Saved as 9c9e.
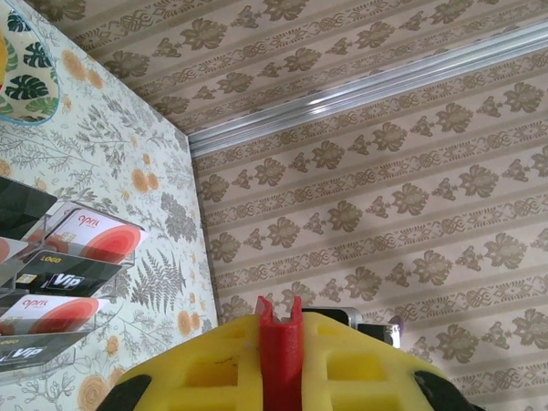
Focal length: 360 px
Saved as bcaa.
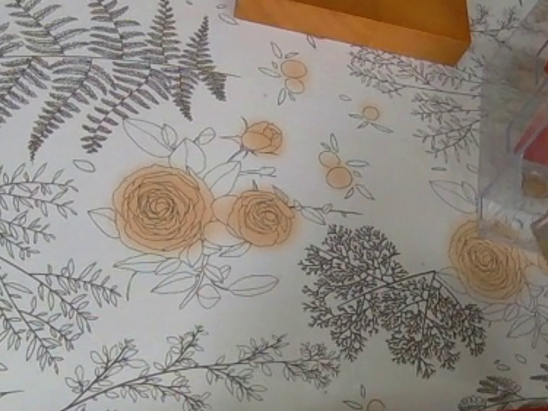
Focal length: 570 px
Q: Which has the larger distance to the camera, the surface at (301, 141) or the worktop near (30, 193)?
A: The surface at (301, 141)
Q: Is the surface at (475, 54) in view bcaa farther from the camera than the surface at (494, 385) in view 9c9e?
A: No
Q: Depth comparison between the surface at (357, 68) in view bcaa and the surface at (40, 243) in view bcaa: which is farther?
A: The surface at (357, 68) in view bcaa
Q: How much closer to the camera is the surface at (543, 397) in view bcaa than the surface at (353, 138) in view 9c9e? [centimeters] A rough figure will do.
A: 54 centimeters
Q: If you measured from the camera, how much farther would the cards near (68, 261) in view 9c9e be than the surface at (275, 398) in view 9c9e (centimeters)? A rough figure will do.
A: 20 centimeters
